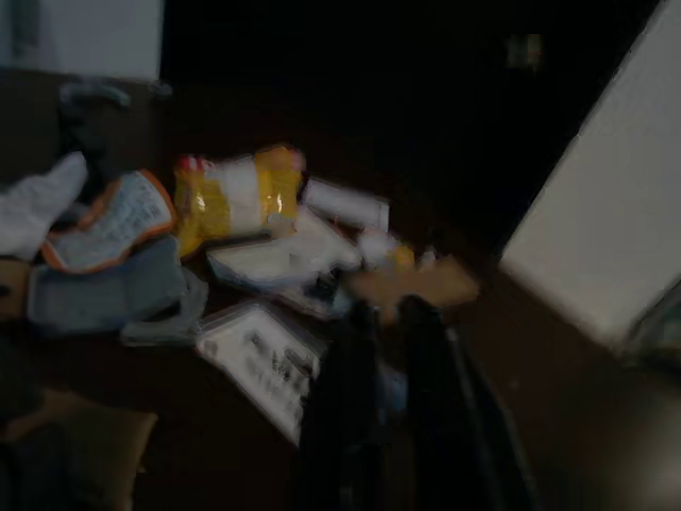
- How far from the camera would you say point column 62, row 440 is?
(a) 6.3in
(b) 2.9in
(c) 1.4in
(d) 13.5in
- (a)
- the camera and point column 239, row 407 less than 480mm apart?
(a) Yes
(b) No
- (a)
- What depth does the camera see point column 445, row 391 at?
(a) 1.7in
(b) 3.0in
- (b)
